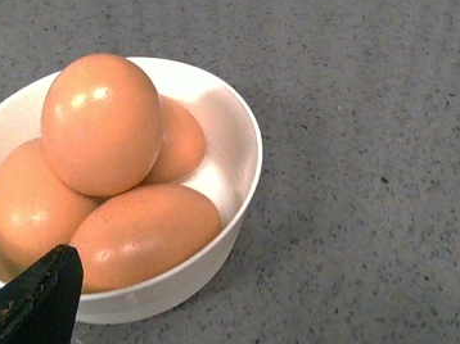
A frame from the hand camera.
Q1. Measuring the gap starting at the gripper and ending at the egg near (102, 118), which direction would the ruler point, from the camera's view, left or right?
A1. left

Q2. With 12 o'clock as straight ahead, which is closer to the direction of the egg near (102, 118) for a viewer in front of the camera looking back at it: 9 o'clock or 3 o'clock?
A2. 3 o'clock

